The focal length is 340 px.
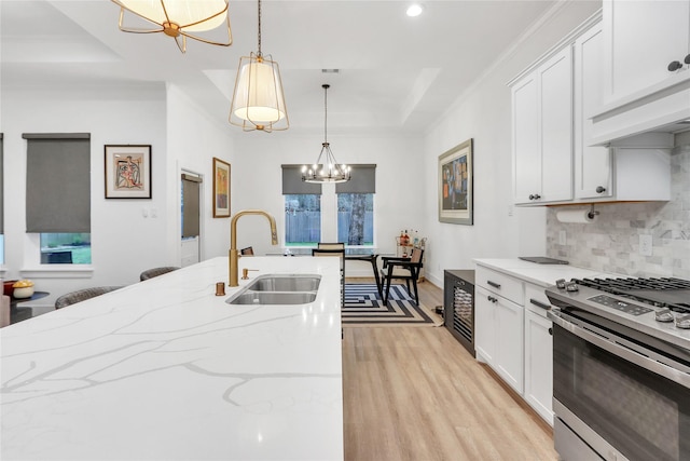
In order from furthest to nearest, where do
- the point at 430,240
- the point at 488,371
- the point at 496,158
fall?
the point at 430,240, the point at 496,158, the point at 488,371

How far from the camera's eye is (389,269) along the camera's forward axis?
181 inches

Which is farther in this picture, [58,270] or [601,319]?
[58,270]

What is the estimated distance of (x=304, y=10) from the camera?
260 centimetres

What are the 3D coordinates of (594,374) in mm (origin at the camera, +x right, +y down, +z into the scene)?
(1008, 579, 1379)

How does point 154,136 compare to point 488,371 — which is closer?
point 488,371

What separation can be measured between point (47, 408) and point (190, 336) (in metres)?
0.38

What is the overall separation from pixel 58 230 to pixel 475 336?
4.74m

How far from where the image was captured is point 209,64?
3.53 metres

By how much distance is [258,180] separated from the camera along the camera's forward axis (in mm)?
6707

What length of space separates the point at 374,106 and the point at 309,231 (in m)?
2.68

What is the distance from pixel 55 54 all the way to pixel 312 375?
14.8ft

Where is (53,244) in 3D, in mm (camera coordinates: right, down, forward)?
(-3625, 174, 4242)

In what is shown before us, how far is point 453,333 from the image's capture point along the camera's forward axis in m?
3.35

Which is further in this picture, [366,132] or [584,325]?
[366,132]

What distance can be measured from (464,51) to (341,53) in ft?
3.85

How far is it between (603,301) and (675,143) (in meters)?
0.97

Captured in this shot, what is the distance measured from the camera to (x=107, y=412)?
594 mm

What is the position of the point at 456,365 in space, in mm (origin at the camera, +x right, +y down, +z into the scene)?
(896, 1083, 2742)

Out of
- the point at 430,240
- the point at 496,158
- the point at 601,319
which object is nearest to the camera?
the point at 601,319

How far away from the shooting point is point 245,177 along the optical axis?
670 cm

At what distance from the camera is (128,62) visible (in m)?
3.45

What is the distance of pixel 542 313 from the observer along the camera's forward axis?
1.86 m
